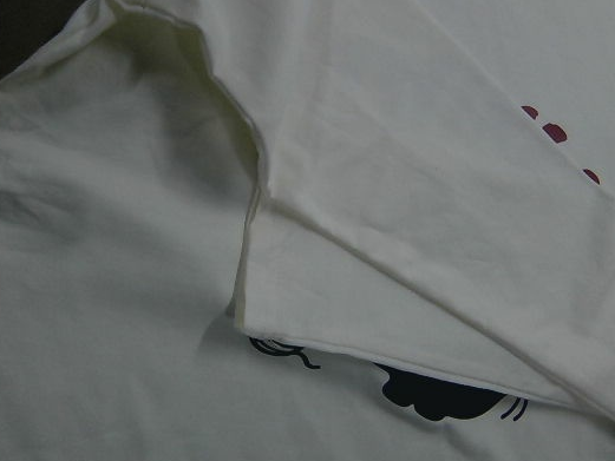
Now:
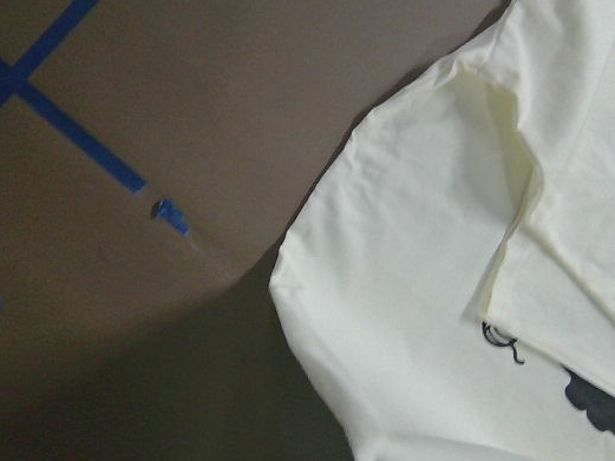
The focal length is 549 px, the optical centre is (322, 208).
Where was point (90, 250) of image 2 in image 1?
out of view
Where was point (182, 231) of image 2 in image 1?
out of view
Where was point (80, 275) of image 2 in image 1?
out of view
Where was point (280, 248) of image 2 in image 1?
out of view
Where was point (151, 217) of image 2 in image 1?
out of view
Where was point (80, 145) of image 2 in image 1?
out of view
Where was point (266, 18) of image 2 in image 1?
out of view
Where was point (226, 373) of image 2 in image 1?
out of view
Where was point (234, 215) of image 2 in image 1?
out of view
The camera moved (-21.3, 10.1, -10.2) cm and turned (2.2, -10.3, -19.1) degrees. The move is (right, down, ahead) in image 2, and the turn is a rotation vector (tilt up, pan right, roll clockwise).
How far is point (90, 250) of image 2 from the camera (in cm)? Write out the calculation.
In image 1: out of view, so can't triangulate
Depth ≈ 32.5 cm
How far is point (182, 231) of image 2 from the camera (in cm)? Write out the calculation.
In image 1: out of view, so can't triangulate
Depth ≈ 33.4 cm
